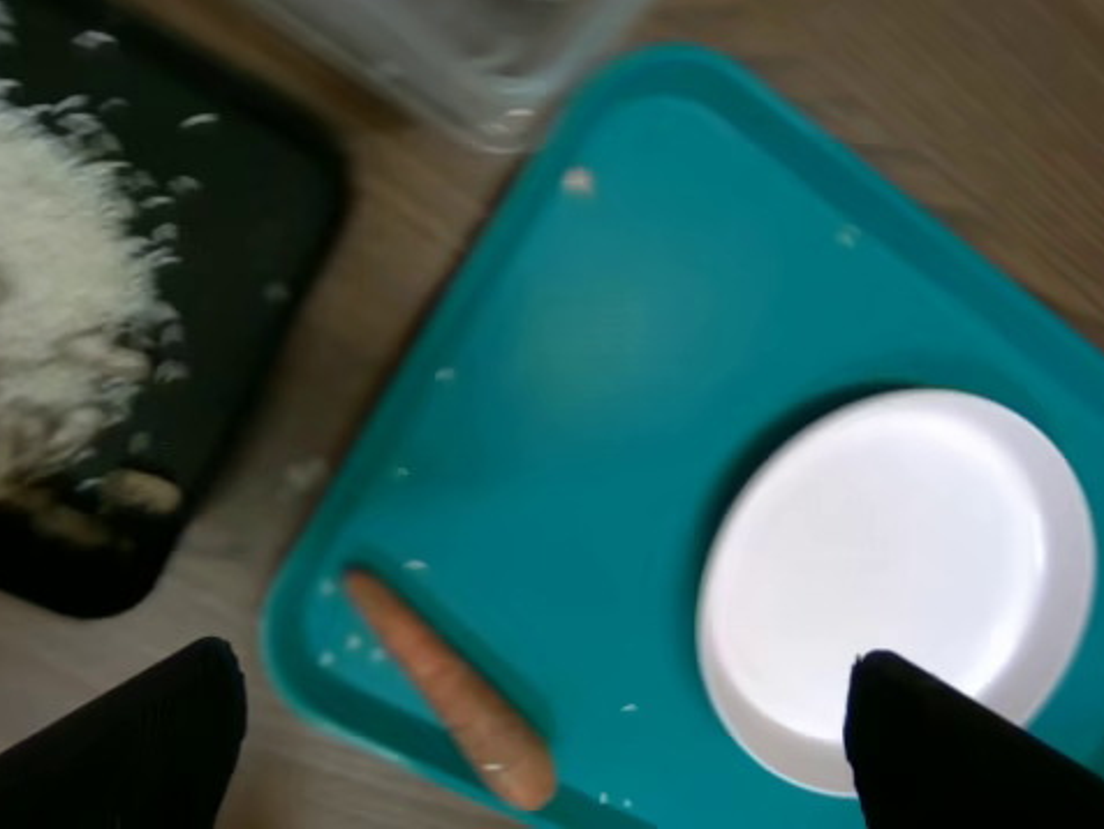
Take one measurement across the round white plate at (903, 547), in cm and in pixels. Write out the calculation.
Physical size ~ 18.8 cm
Edge pixels: (700, 660), (1087, 504)
Apparent size = sqrt((1087 - 700)**2 + (660 - 504)**2) = 417 px
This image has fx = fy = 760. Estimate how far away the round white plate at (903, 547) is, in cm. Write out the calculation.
Depth = focal length * physical size / apparent size = 760 * 18.8 / 417 = 34.3 cm
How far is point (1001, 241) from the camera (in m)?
0.324
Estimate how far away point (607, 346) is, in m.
0.300
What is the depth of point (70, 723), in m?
0.069
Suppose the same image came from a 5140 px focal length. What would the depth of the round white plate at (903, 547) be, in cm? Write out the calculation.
Depth = focal length * physical size / apparent size = 5140 * 18.8 / 417 = 231.7 cm
